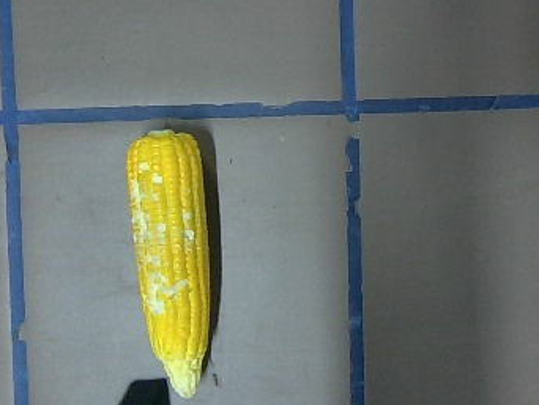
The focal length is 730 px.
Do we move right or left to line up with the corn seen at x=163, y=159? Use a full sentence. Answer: The side of the gripper that the corn seen at x=163, y=159 is on is the left.
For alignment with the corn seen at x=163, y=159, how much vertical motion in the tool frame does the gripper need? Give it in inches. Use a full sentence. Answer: The gripper's vertical error to the corn seen at x=163, y=159, expressed in its own frame, is 0.2 inches up.
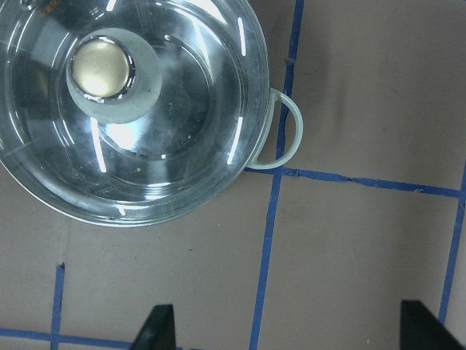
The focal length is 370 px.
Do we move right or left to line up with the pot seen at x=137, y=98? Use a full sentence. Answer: The side of the gripper that the pot seen at x=137, y=98 is on is the left.
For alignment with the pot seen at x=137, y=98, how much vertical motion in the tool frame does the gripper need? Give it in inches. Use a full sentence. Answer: The gripper's vertical error to the pot seen at x=137, y=98, expressed in its own frame, is 4.1 inches up.
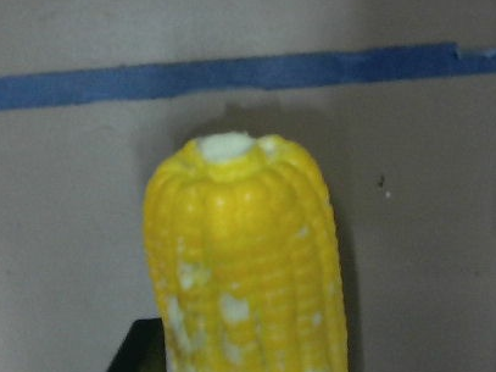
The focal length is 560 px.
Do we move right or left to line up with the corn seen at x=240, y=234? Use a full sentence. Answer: The side of the gripper that the corn seen at x=240, y=234 is on is the left.
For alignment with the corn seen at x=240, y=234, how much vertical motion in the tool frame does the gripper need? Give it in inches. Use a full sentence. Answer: The gripper's vertical error to the corn seen at x=240, y=234, expressed in its own frame, is 1.3 inches up.
